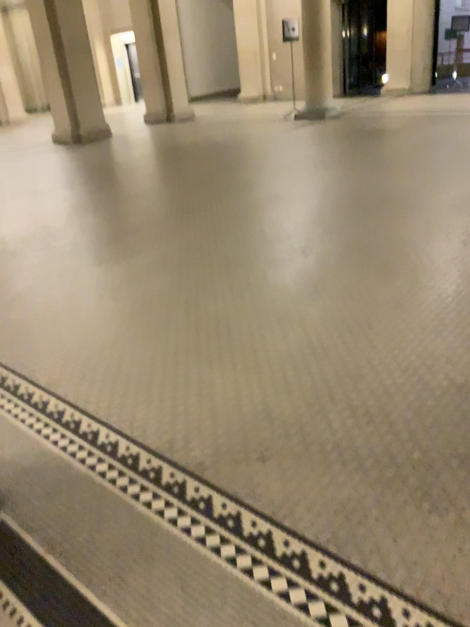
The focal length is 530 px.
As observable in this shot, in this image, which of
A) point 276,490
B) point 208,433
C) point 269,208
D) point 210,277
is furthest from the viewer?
point 269,208

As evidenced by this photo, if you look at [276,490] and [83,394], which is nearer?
[276,490]

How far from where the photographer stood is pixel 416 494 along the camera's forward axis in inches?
66.5

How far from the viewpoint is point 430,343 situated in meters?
2.50

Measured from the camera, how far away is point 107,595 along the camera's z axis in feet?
4.78

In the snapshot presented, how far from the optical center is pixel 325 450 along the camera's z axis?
191cm

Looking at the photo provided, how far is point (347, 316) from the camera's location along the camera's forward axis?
2.83 metres

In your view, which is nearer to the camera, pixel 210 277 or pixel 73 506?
pixel 73 506

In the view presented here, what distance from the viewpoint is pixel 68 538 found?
1.64m

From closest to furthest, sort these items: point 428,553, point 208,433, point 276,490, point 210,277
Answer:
point 428,553 < point 276,490 < point 208,433 < point 210,277

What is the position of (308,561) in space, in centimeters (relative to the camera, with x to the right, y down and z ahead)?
(21, 72, 149)

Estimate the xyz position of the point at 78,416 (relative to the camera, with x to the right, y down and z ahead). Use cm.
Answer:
(-67, 47, 225)

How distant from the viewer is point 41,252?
4406 millimetres

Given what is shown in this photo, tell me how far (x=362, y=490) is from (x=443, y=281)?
5.75 ft

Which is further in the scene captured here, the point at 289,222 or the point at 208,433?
the point at 289,222

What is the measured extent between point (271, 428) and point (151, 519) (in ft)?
1.93

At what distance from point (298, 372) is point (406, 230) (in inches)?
81.2

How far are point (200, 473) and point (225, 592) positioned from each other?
486mm

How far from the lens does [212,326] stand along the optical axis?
290cm

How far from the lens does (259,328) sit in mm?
2816

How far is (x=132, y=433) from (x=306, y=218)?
286cm

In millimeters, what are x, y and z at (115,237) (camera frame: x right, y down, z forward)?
(-1026, -596, 4535)

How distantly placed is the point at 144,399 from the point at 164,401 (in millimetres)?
95
